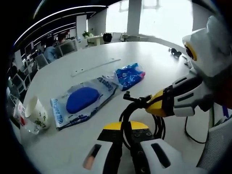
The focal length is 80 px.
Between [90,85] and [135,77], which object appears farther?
[135,77]

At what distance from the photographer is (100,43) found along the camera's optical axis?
3.12m

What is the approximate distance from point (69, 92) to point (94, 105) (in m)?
0.11

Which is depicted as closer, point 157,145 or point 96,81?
point 157,145

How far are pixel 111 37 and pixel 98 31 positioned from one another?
3.00m

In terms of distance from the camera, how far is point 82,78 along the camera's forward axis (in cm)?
29.3

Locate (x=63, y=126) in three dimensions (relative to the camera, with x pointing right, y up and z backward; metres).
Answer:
(-0.153, -0.095, -0.135)

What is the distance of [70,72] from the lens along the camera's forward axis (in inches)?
13.14

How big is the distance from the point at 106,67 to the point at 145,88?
21.6cm

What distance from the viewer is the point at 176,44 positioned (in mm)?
1479

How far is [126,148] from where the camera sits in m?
0.12

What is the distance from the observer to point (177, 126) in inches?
6.08

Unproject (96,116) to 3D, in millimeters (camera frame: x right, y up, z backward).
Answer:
(-67, -68, -177)

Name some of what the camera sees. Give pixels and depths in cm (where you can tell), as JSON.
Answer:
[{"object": "crumpled blue plastic packet", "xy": [129, 75], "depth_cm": 28.5}, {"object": "white flat strip", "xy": [95, 67], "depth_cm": 36.2}, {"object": "paper cup", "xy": [36, 113]}, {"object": "white round table", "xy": [152, 61], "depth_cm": 45.8}, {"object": "coiled black cable", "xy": [139, 119]}, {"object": "clear bottle", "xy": [22, 117]}]

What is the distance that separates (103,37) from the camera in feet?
6.43

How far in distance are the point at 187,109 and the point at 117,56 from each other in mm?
504

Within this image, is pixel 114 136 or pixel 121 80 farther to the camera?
pixel 121 80

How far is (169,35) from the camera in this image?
151.0cm
